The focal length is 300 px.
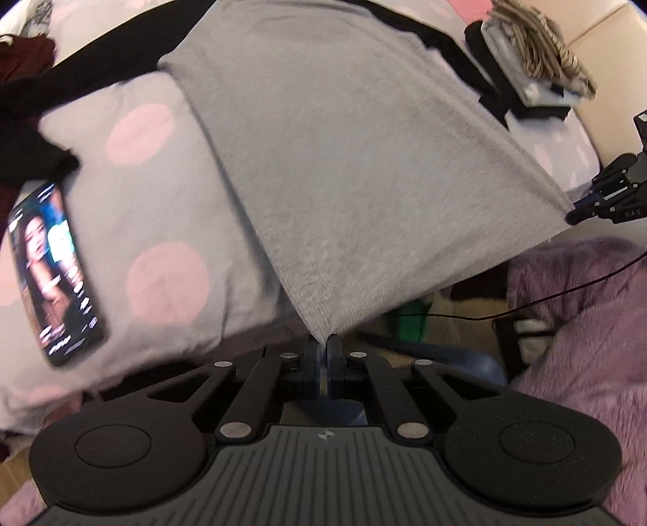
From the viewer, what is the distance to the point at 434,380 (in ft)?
0.265

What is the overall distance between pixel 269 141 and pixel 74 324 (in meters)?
0.245

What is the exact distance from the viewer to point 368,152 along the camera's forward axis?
0.953 feet

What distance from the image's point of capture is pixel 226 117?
0.263 metres

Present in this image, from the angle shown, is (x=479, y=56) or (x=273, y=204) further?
(x=479, y=56)

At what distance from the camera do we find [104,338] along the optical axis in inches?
7.86

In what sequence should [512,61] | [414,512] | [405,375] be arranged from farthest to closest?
[512,61]
[405,375]
[414,512]

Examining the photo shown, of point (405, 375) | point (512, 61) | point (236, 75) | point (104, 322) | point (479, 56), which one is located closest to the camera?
point (405, 375)

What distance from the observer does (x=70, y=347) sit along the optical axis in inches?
7.16

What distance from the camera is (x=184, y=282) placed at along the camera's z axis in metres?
0.233

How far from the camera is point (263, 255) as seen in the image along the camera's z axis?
0.852 feet

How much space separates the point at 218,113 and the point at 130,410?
0.944 ft

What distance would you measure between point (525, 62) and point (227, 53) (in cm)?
50.3

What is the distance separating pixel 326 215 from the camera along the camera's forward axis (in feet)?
0.841

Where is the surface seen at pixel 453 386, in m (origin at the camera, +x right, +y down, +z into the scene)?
(0.039, 0.036, 0.082)

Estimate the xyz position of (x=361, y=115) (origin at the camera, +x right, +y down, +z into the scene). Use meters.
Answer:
(0.040, -0.173, 0.305)

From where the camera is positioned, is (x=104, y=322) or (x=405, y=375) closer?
(x=405, y=375)

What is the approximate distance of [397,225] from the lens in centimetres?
26.5

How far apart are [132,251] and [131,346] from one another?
0.265 feet

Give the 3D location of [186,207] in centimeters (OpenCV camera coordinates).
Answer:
(-12.2, -5.5, 24.2)

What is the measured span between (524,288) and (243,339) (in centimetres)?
42.6

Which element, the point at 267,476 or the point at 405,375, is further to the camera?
the point at 405,375

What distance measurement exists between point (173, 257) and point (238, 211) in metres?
0.071
